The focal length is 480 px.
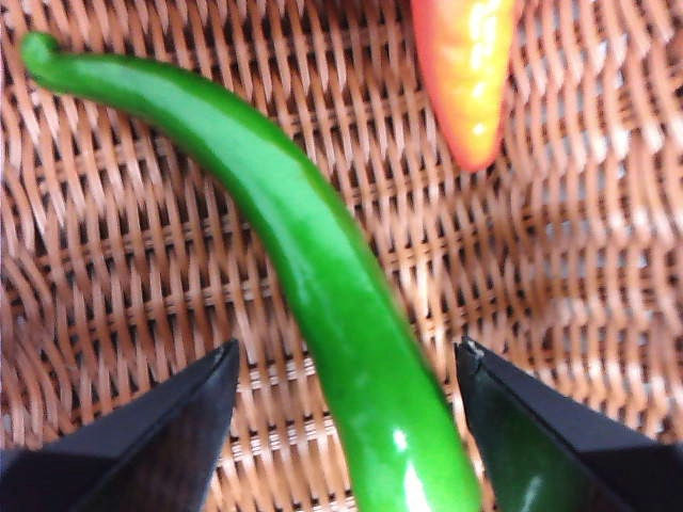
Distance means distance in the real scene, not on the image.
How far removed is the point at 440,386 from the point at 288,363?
1.93 inches

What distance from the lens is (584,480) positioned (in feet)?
0.211

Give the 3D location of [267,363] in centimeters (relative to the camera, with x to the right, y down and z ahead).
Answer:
(-2.4, 3.2, 14.4)

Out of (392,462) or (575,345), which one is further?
(575,345)

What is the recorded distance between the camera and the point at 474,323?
0.154m

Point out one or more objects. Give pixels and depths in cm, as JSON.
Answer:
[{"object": "wicker basket", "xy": [598, 268], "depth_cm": 13.0}, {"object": "pepper", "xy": [321, 277], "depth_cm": 11.5}]

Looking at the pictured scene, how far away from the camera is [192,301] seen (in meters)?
0.141

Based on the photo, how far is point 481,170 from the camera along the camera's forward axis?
0.148 metres

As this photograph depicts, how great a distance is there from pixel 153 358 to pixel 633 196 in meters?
0.135

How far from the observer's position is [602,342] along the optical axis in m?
0.134

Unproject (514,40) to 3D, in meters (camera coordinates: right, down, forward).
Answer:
(0.046, -0.061, 0.136)

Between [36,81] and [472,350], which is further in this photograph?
[36,81]

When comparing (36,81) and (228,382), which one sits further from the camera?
(36,81)

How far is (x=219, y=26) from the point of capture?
0.141 metres

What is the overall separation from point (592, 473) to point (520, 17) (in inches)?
4.60

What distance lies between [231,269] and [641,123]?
0.113 metres

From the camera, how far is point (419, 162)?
0.150m

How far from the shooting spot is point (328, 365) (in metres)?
0.116
